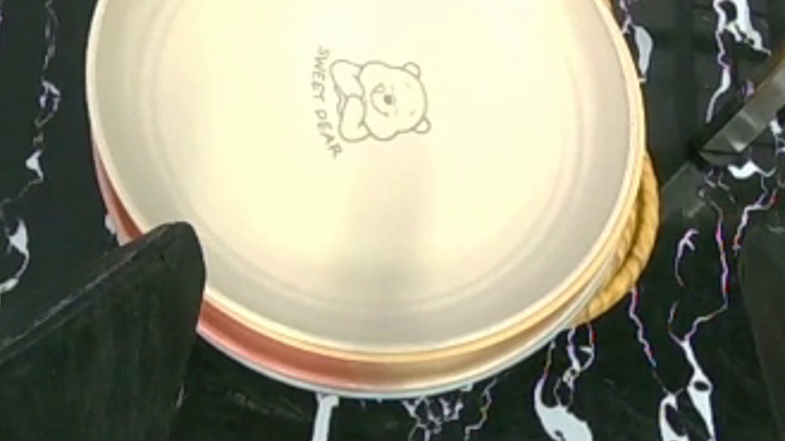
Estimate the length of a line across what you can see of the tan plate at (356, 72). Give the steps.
Physical size ~ 19.7 cm
Opposite edges: (94, 131), (632, 71)
Apparent size = sqrt((632 - 94)**2 + (131 - 71)**2) = 541 px
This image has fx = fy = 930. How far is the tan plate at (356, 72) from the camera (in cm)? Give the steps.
Distance from the camera = focal length * physical size / apparent size = 930 * 19.7 / 541 = 33.9 cm
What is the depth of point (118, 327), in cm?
11.4
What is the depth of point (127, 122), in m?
0.302
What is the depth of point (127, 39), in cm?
31.3
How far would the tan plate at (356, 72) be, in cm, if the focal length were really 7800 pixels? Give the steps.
Distance from the camera = focal length * physical size / apparent size = 7800 * 19.7 / 541 = 284.0 cm
